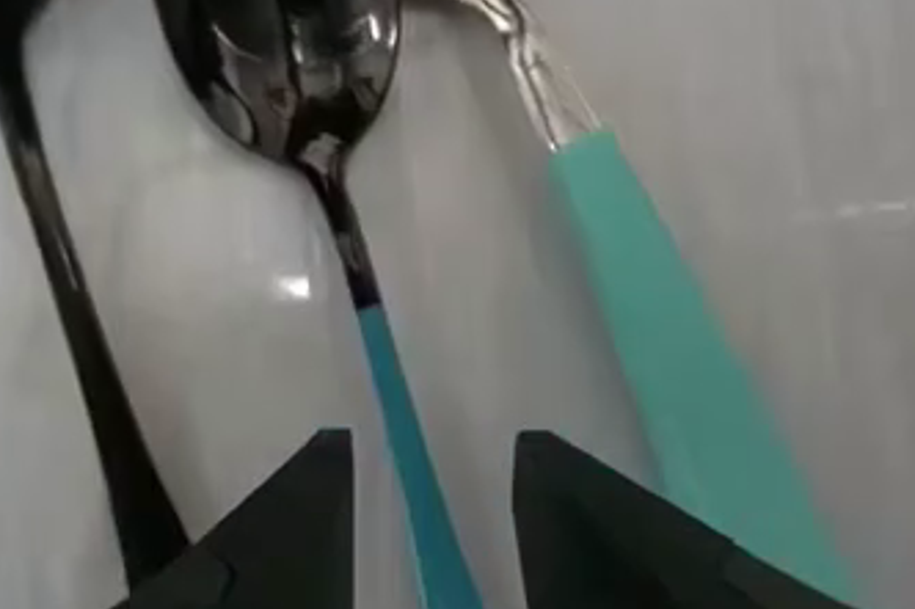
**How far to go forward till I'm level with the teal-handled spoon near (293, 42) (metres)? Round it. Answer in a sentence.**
Depth-wise, along the approach, the teal-handled spoon near (293, 42) lies in front of the fingers by 0.02 metres.

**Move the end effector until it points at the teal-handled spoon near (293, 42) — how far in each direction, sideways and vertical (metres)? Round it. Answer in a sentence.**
In the wrist camera view, aligning the jaws with the teal-handled spoon near (293, 42) takes a move of 0.02 metres to the left and 0.05 metres up.

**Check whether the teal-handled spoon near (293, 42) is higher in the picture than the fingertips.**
Yes.

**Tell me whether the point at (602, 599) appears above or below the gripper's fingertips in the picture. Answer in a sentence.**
The point at (602, 599) appears below the gripper's fingertips in the picture.

